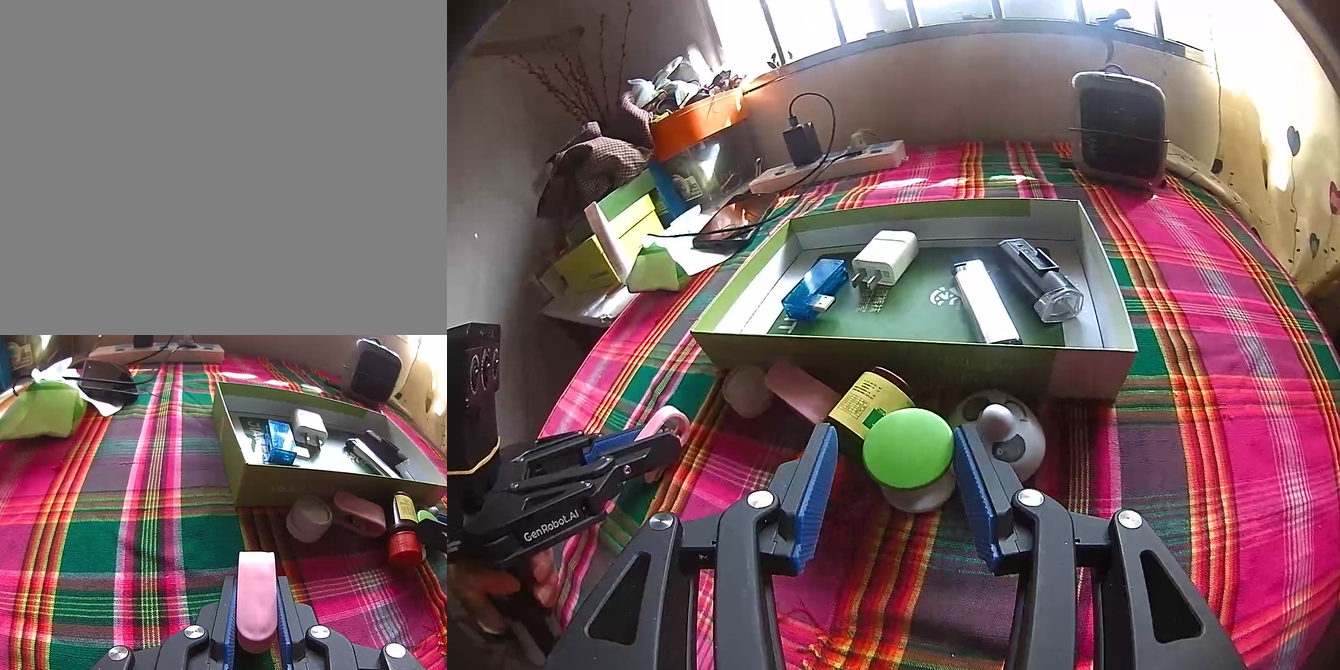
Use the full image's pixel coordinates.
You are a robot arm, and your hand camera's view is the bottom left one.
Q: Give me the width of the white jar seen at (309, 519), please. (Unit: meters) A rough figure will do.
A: 0.03 m.
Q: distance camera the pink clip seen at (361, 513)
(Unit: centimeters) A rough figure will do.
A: 16 cm.
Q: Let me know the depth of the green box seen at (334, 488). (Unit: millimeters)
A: 170 mm.
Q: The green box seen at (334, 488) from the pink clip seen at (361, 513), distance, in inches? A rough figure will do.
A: 1 in.
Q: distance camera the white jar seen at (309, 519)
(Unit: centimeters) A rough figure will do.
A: 15 cm.
